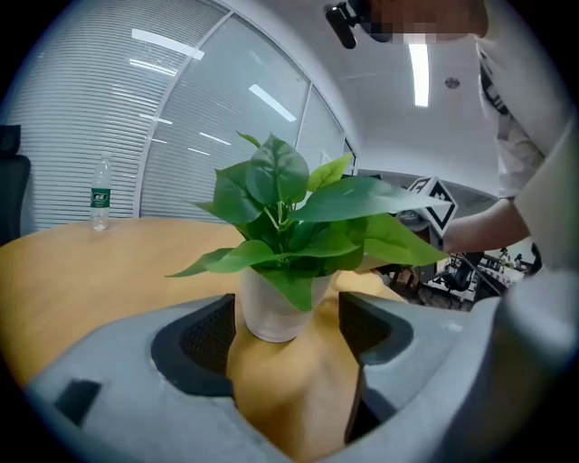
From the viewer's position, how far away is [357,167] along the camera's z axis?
2.804m

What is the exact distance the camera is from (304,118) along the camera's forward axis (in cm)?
120.2

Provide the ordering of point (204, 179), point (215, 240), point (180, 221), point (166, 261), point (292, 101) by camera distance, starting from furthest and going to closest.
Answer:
point (292, 101), point (204, 179), point (180, 221), point (215, 240), point (166, 261)

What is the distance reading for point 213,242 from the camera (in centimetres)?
39.0

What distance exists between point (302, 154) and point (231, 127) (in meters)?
0.781

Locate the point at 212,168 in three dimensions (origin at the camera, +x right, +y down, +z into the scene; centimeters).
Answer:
(-48.8, -37.2, 73.9)

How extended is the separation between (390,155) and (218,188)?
3.459 m

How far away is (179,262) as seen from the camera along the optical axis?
225 millimetres

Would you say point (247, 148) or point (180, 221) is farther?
point (247, 148)

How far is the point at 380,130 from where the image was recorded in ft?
7.816

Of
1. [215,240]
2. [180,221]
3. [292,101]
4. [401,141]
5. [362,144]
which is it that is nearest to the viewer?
[215,240]

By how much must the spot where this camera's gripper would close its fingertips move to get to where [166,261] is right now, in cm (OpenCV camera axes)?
(-25.3, 1.2, 9.9)

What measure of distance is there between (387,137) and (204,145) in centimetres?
347.5

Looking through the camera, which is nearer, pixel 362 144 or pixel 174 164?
pixel 174 164

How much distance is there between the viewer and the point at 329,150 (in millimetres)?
1717

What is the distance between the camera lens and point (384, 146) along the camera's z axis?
94.38 inches

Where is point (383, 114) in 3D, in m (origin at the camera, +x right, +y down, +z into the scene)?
(2.050, -2.548, 2.157)

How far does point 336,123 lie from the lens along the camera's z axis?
1728 millimetres

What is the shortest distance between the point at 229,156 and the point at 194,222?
50.8 centimetres

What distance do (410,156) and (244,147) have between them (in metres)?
3.126

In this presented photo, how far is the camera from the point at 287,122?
3.482 feet

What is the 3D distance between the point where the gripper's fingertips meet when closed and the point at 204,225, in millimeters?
594

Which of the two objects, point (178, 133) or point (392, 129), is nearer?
point (178, 133)

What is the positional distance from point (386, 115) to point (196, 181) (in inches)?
147.91

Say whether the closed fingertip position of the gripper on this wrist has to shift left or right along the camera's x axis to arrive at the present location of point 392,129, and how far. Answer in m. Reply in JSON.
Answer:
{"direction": "right", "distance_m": 2.222}

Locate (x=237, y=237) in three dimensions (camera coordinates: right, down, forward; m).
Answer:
(-0.208, 0.035, 0.510)
